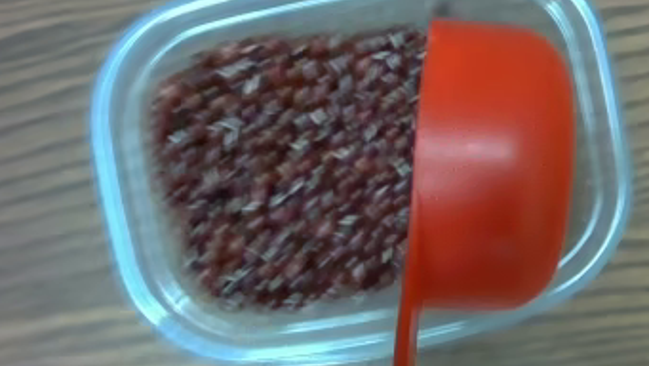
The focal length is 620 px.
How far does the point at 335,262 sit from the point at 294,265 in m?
0.01

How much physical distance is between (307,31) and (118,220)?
3.44 inches

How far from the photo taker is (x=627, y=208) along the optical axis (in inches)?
6.88

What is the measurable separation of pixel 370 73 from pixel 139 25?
0.252ft

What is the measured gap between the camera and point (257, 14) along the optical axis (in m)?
0.20

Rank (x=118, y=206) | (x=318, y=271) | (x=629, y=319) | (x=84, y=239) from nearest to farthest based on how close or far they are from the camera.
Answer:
(x=118, y=206), (x=318, y=271), (x=629, y=319), (x=84, y=239)

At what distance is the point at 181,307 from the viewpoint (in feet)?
0.66

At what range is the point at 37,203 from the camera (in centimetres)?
27.7

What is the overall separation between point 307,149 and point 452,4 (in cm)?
7.6

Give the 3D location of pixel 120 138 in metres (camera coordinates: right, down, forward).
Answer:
(-0.060, -0.013, 0.198)

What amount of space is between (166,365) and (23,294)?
6.6cm

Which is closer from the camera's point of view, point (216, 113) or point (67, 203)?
point (216, 113)

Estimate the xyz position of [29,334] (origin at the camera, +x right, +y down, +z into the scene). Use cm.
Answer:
(-12.1, 6.4, 27.6)

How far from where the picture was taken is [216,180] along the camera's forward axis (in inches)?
8.61

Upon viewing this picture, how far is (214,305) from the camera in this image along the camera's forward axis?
0.21m

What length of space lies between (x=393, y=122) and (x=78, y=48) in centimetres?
14.0

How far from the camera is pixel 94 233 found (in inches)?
10.76

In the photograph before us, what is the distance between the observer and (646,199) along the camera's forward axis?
0.792 ft

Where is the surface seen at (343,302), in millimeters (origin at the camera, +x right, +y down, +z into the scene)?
(7, 42, 218)

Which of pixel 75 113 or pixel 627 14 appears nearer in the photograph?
pixel 627 14

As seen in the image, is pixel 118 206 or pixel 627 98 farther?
pixel 627 98

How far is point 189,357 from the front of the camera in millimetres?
267

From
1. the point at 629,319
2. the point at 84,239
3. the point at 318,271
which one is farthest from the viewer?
the point at 84,239
